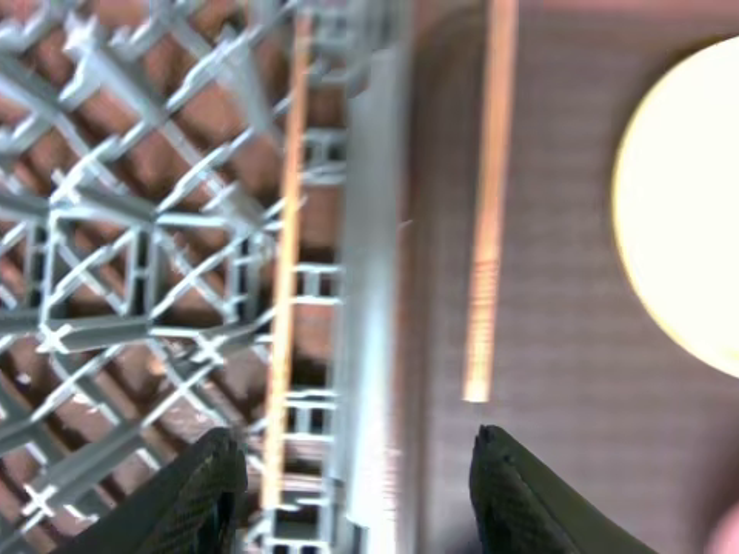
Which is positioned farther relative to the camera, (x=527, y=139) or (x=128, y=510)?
(x=527, y=139)

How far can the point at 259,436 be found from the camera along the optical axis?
24.4 centimetres

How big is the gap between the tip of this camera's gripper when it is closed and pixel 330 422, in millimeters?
159

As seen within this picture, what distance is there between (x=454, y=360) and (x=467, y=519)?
83 mm

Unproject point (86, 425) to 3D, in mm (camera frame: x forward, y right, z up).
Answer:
(246, -143, -75)

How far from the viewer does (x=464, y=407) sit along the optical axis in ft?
0.866

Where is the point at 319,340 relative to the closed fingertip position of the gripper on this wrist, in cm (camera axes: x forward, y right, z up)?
(16.0, -2.1, 0.1)

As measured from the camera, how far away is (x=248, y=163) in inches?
9.89

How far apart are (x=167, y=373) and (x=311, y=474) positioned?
0.089 meters

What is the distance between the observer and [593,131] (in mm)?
277

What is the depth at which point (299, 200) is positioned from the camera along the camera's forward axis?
0.253m

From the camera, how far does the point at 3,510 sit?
23.4cm

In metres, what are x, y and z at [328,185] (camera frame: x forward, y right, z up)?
(0.257, -0.021, 0.047)

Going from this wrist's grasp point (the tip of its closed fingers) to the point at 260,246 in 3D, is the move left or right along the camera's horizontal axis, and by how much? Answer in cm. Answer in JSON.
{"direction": "left", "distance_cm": 4.9}

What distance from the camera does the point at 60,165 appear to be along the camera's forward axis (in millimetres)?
242

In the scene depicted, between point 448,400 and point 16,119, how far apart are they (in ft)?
0.866

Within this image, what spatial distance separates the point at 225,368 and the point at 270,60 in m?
0.158

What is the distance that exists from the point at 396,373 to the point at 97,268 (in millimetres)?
157

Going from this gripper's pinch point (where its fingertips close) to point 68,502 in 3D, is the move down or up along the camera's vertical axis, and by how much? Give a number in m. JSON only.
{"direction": "down", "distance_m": 0.048}

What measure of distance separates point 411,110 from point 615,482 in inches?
8.91

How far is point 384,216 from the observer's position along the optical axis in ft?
0.549

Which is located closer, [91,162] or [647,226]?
[91,162]

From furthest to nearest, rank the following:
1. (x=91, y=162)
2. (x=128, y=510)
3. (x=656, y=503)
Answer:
(x=656, y=503) > (x=91, y=162) > (x=128, y=510)

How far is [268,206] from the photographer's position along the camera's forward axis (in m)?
0.251

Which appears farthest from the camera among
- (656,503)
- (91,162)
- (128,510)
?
(656,503)

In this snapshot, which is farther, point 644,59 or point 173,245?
point 644,59

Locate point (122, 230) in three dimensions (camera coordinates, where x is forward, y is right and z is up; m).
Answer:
(0.243, -0.123, 0.023)
